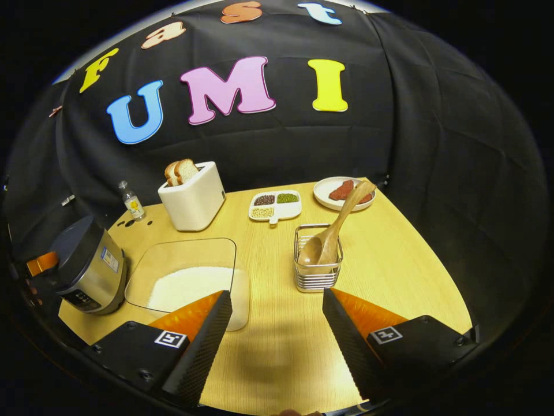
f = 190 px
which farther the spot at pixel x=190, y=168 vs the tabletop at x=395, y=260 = The spot at pixel x=190, y=168.
